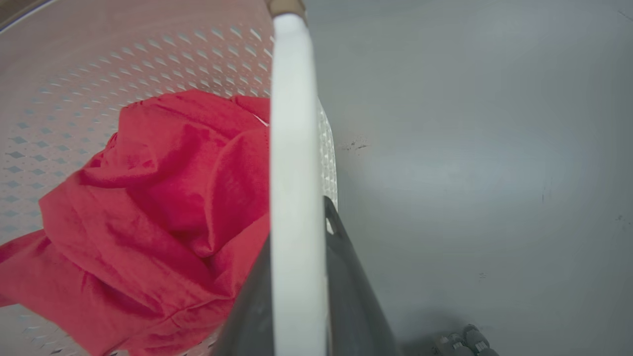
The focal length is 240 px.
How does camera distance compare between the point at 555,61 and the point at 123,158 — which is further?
the point at 555,61

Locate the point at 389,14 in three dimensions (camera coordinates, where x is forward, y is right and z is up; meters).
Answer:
(0.362, 0.112, 0.278)

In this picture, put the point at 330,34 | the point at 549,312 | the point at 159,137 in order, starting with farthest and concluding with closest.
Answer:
the point at 330,34 > the point at 549,312 > the point at 159,137

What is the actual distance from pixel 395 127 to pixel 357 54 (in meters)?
0.122

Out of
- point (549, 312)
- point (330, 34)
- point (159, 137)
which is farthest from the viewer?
point (330, 34)

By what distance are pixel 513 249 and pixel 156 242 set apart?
38.5cm

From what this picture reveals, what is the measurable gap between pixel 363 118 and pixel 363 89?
0.144 feet

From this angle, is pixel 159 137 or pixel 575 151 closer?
pixel 159 137

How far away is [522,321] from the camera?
29.4 centimetres

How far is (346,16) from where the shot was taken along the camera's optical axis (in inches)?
14.88

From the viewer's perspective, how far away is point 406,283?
0.346 meters

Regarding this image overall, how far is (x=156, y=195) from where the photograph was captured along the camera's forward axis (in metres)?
0.176

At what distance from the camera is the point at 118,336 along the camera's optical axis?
150 mm

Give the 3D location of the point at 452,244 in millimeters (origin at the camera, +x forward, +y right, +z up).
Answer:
(329, 186, -65)

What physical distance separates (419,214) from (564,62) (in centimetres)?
26.6

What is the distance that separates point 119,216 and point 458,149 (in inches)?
14.81

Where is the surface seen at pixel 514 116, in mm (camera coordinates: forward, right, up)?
(309, 258, 105)

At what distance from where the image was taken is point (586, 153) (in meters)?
0.278

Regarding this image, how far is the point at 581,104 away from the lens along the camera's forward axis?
0.285 m

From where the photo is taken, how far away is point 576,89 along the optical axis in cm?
28.7

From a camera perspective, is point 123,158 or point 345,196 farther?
point 345,196

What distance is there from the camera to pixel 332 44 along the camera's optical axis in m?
0.349

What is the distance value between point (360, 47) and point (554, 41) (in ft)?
0.826
